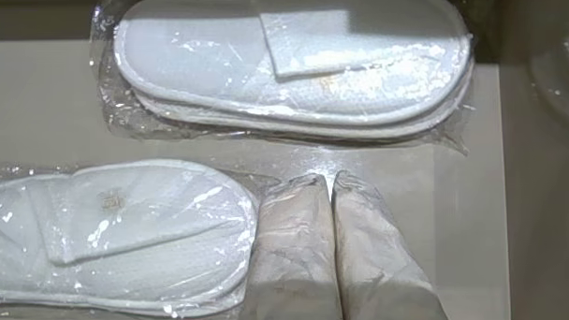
(1) depth of the spot at x=236, y=52
In inches, please.
Solution: 18.8 inches
(2) 9.5 inches: is the spot at x=347, y=36 farther than that from the camera? Yes or no?
Solution: yes
(3) i need the depth for the spot at x=248, y=177
In inches, please.
Solution: 19.1 inches
(4) the depth at the spot at x=432, y=94 in inches?
Solution: 18.0 inches
